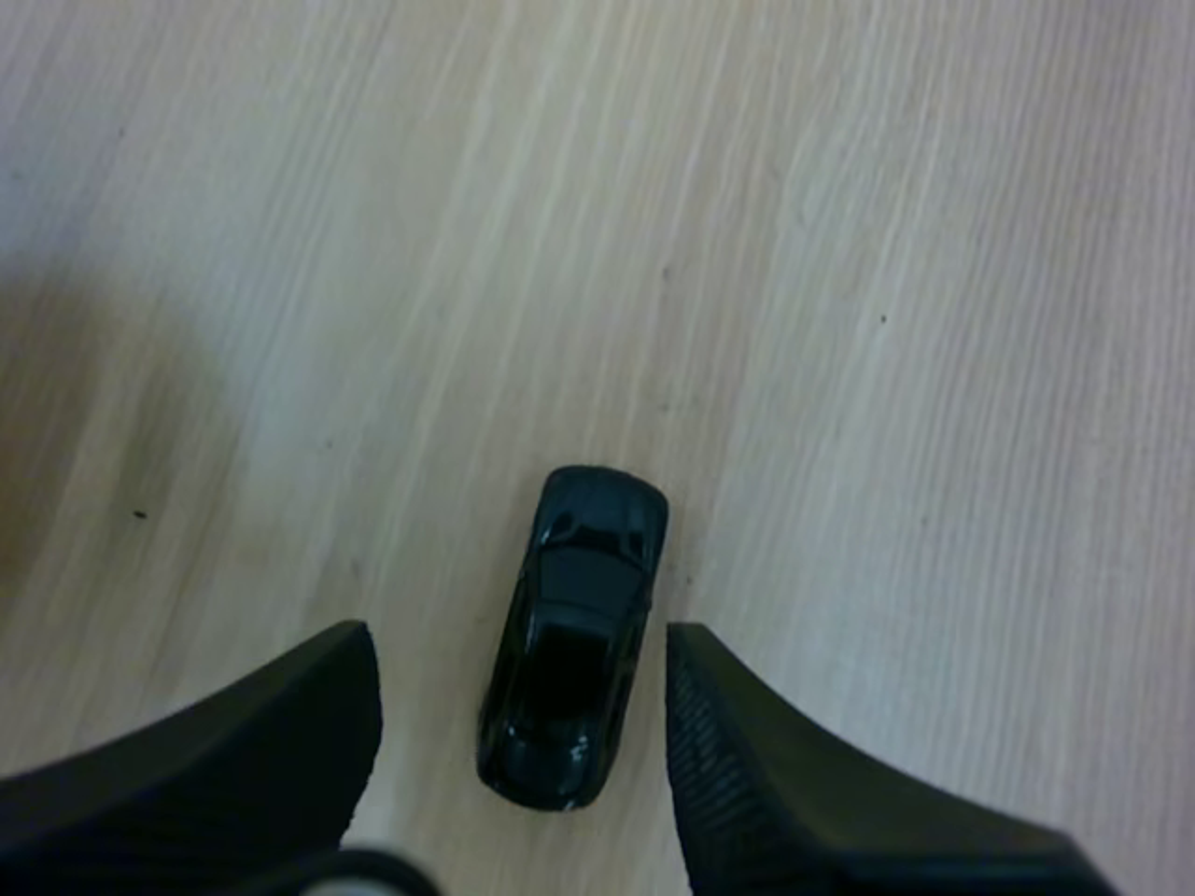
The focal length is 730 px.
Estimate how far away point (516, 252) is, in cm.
17.1
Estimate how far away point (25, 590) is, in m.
0.156
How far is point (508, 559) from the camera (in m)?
0.162
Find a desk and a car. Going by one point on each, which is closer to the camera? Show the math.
Desk: at (839, 279), depth: about 17.3 cm
Car: at (570, 635), depth: about 13.9 cm
Compare the depths: 13.9 < 17.3
Closer to the camera: car
